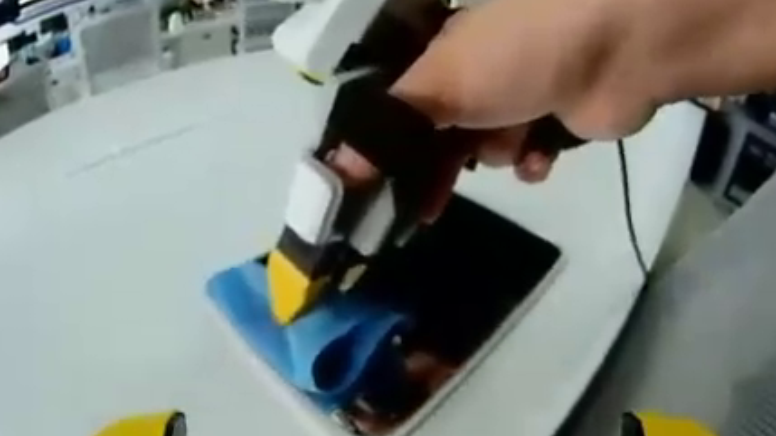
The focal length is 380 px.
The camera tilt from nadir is 56 degrees.
